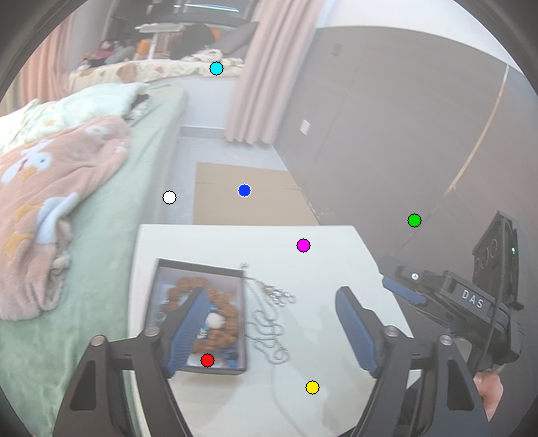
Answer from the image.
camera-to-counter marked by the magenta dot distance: 37.3 centimetres.
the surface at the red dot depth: 19.5 centimetres.
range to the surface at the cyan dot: 112.9 centimetres.
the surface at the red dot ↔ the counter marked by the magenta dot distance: 25.2 centimetres.
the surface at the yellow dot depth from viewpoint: 20.6 centimetres.
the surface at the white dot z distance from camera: 98.0 centimetres.
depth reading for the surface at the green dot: 60.8 centimetres.
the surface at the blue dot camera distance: 119.1 centimetres.
